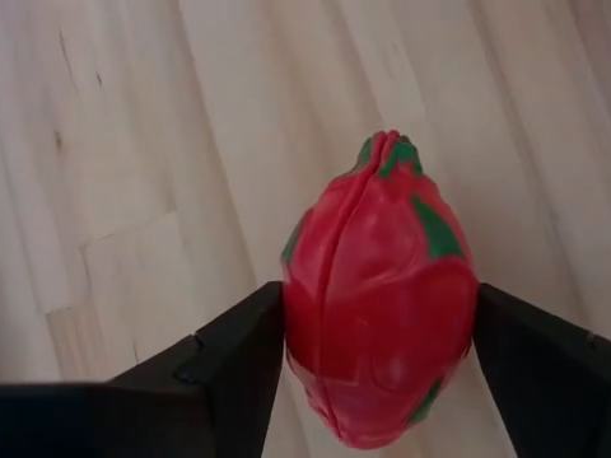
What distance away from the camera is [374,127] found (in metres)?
0.121

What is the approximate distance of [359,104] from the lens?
0.123 meters

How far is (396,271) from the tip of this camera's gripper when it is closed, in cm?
2.9

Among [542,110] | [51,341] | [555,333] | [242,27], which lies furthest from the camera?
[51,341]

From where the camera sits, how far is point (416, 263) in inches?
3.22

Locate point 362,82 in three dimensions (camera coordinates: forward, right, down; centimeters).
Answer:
(12.3, 1.7, -4.4)

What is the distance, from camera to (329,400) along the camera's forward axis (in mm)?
87

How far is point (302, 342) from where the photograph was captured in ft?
0.288

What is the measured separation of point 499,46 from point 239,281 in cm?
10.4

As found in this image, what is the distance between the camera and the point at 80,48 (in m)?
0.159

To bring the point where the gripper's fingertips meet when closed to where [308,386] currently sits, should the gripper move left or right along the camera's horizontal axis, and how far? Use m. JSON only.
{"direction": "left", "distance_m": 0.019}

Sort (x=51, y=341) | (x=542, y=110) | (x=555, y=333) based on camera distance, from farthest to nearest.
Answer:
(x=51, y=341) → (x=542, y=110) → (x=555, y=333)

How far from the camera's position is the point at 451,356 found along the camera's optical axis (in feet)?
0.286

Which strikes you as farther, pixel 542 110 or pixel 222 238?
pixel 222 238

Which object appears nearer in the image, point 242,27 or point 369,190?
point 369,190

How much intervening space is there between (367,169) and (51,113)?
5.28 inches

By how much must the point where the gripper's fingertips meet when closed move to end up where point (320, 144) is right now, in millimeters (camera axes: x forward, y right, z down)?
(19, -15, -46)

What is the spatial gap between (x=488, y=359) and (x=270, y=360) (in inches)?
1.96

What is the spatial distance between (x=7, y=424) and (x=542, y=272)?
112 millimetres

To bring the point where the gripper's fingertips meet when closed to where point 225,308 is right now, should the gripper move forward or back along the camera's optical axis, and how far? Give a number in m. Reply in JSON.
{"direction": "forward", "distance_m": 0.028}

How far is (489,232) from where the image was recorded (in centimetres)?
11.0

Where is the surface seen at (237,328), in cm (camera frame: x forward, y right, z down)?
(7.8, -1.3, 1.9)

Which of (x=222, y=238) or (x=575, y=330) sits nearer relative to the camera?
(x=575, y=330)

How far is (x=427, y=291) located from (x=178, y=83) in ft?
0.365

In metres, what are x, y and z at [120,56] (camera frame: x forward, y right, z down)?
(0.153, -0.066, -0.062)

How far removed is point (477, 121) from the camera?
0.112 m

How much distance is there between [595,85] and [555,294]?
0.056 meters
